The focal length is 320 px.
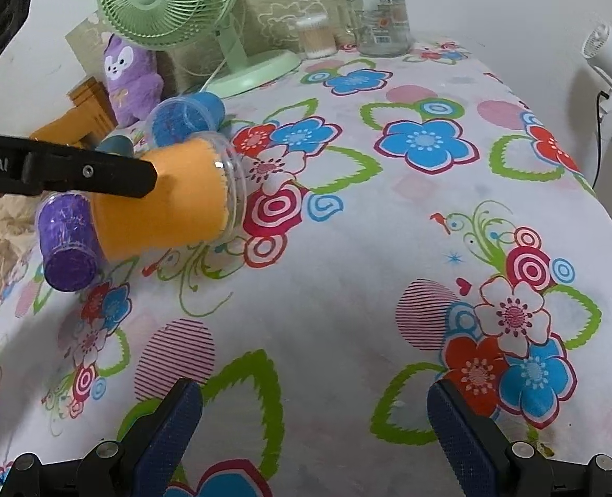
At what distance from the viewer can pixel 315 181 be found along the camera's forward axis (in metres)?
0.232

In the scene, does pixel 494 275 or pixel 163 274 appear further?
pixel 163 274

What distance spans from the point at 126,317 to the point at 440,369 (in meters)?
0.201

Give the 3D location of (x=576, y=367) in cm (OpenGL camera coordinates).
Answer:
(12.4, -4.8, -10.1)

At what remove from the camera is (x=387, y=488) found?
96 mm

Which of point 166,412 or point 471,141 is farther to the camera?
point 471,141

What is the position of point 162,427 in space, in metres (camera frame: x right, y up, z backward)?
(-0.042, -0.050, -0.075)

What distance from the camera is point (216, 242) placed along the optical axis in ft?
0.722

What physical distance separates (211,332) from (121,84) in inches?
22.59

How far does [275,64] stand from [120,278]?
390mm

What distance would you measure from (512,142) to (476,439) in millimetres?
234

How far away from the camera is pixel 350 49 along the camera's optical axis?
470mm

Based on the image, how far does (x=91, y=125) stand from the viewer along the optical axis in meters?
0.609

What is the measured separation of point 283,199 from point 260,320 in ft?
0.319

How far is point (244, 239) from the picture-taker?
0.694 ft

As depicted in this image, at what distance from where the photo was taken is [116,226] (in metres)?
0.160

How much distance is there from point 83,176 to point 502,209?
0.219m

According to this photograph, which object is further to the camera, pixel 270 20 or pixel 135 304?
pixel 270 20

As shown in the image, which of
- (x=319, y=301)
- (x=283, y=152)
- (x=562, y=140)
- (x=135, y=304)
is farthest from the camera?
(x=562, y=140)

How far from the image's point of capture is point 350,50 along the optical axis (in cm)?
46.6

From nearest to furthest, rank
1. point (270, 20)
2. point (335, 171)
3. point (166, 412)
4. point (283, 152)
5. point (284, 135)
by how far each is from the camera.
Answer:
point (166, 412), point (335, 171), point (283, 152), point (284, 135), point (270, 20)

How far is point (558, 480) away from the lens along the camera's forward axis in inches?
1.76

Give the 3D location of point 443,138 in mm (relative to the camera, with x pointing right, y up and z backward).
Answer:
(108, 92, -232)
